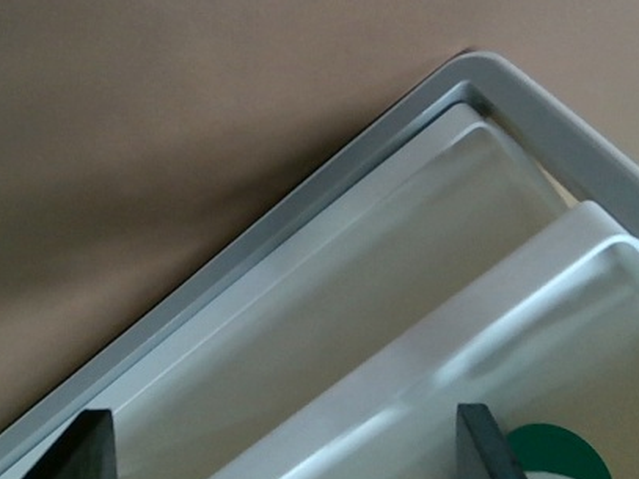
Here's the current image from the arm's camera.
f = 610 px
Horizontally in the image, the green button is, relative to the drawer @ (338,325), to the right.
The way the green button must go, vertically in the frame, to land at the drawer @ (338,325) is up.
